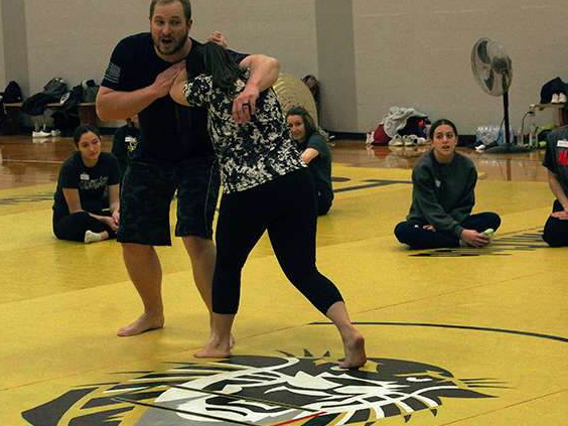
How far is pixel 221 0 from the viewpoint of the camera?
1983cm

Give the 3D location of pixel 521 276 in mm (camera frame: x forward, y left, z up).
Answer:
(7662, -1437, -385)

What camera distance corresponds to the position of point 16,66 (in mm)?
23845

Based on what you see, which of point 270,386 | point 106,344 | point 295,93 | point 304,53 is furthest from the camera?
point 304,53

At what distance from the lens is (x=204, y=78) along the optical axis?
18.4 ft

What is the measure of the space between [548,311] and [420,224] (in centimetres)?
236

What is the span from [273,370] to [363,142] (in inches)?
505

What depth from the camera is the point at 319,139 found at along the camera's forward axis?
34.4 ft

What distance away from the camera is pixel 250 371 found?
18.7 ft

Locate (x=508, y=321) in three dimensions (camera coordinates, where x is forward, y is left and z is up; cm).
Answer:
(645, -114, -56)

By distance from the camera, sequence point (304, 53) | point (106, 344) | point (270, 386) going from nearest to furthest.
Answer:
point (270, 386)
point (106, 344)
point (304, 53)

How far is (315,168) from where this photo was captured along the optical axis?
10449mm

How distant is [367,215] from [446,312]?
13.4 feet

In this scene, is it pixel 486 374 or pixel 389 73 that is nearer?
pixel 486 374

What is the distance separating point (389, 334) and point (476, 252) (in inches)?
97.6

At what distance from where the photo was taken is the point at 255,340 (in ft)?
20.8

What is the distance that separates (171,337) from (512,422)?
225 cm

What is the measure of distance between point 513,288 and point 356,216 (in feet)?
11.6

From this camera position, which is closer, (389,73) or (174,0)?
(174,0)

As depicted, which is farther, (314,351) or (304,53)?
(304,53)

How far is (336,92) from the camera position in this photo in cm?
1870

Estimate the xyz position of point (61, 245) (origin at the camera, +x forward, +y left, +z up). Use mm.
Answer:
(9835, 1747, -254)

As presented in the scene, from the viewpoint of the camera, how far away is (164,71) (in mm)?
5956
